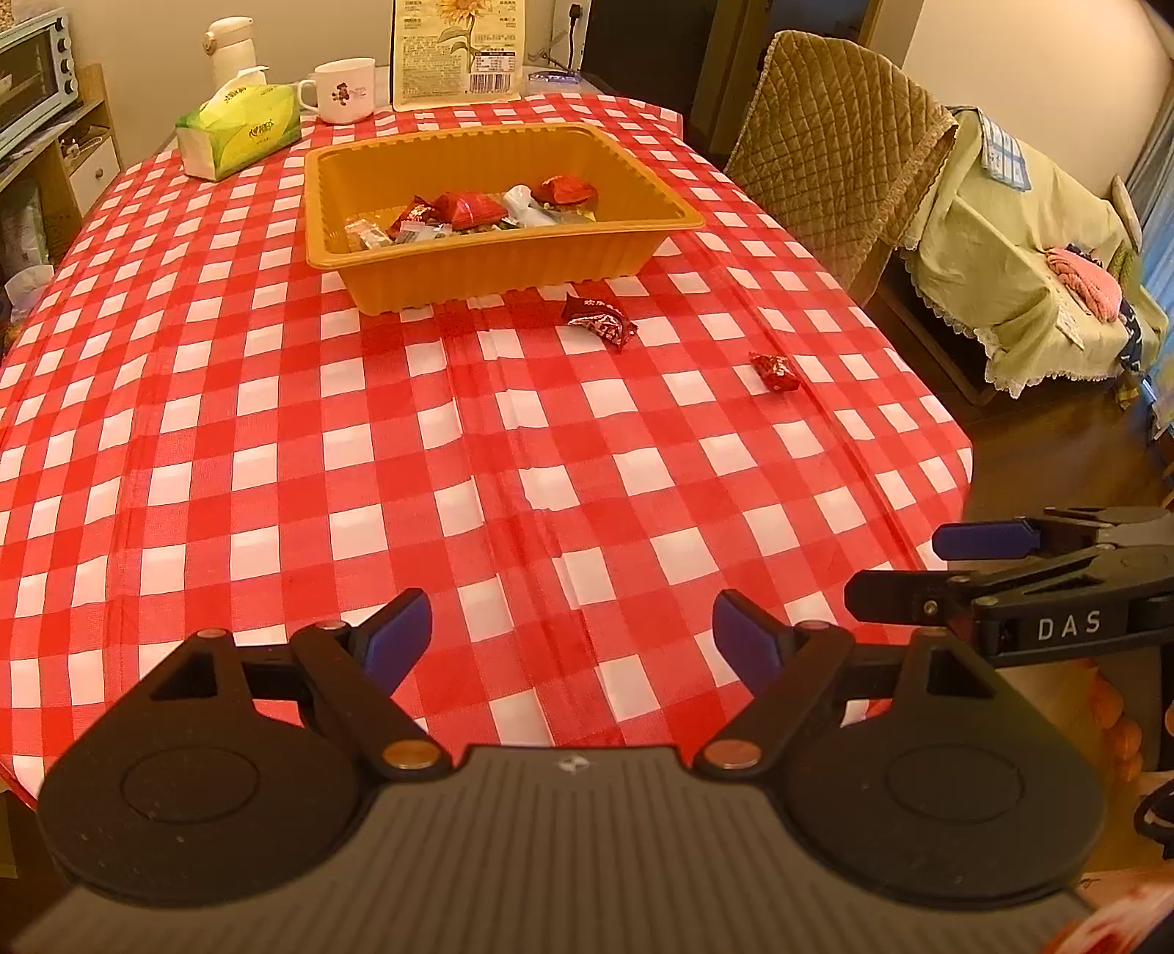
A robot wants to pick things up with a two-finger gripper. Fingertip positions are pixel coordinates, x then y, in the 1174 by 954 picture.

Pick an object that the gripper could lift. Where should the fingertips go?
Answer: [[737, 381], [802, 379]]

